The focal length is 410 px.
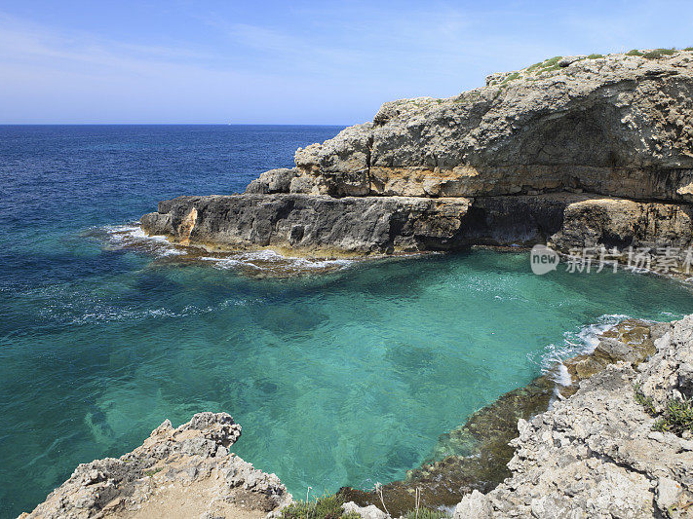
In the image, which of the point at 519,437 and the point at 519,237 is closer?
the point at 519,437

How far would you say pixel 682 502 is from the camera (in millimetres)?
7474

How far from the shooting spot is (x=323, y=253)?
3362 centimetres

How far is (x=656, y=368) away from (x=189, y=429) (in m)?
14.3

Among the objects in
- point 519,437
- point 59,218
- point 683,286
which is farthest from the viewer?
point 59,218

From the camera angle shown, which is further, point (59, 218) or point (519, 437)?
point (59, 218)

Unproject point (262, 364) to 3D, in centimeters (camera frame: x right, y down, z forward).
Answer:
(-393, 495, 1950)

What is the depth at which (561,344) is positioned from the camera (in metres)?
20.3

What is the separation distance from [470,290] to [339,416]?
47.3 ft

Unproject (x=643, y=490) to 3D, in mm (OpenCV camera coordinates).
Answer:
(6113, 4747, 8317)

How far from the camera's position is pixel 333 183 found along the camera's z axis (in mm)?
34631

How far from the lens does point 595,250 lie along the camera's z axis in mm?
31012

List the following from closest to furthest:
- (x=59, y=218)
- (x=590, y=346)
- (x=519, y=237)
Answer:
(x=590, y=346), (x=519, y=237), (x=59, y=218)

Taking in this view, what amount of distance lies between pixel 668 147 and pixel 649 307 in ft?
36.3

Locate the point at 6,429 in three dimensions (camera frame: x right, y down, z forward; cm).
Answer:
(-1240, 622, 1535)

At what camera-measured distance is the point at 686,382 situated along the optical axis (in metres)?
10.3

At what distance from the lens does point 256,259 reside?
33.1 meters

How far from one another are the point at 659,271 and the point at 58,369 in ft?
121

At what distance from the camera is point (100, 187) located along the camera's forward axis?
2417 inches

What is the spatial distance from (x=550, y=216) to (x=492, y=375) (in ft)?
63.8

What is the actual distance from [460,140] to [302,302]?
17396 millimetres

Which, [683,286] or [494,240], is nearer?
[683,286]

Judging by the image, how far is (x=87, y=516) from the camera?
28.7ft
